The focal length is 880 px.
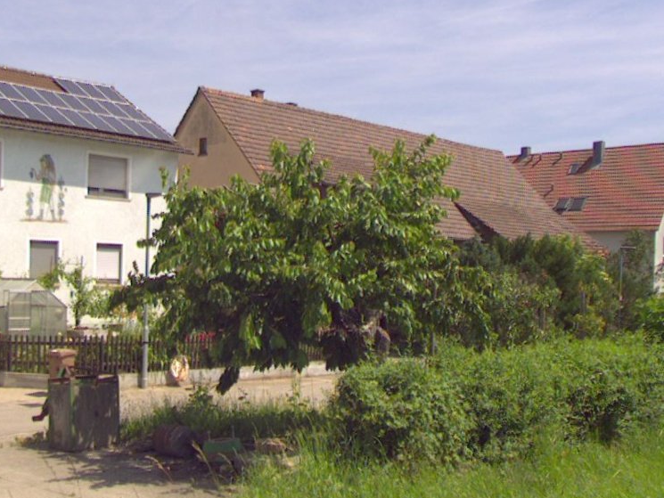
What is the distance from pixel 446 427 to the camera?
8622 mm

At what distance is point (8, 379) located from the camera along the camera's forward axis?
17824mm

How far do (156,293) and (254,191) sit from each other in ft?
6.22

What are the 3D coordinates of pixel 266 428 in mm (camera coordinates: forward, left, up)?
(10950, 834, -2152)

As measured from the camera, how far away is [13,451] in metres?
10.8

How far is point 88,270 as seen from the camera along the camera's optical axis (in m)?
27.8

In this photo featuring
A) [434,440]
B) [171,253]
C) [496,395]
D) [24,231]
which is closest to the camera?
[434,440]

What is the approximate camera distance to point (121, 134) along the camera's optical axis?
2862 centimetres

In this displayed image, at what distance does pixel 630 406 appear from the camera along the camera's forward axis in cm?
1181

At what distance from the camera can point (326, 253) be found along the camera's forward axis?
344 inches

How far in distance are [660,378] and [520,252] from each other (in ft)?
69.4

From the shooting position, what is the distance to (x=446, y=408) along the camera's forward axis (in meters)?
8.61

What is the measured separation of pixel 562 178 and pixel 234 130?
35.8 metres

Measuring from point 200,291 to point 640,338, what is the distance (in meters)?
6.60

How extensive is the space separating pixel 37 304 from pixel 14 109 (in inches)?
247

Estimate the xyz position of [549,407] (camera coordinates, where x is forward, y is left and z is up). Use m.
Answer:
(9.90, -2.29, -1.65)

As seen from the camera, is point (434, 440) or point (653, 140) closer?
point (434, 440)

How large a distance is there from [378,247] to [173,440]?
3.32 metres

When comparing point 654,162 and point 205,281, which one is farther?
point 654,162

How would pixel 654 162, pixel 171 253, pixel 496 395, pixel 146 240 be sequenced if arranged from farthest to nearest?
pixel 654 162, pixel 146 240, pixel 171 253, pixel 496 395

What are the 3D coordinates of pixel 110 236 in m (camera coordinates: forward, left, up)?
(28.49, 7.30, 0.40)

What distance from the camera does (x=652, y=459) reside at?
8.73m

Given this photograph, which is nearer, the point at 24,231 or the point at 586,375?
the point at 586,375
